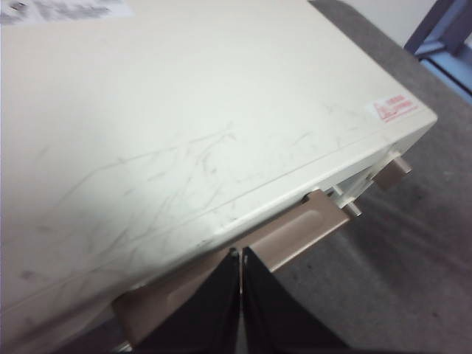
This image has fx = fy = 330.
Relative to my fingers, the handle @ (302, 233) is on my right.
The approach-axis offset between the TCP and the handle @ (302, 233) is 6 centimeters.
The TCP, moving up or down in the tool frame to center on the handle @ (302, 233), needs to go 2 centimeters down.
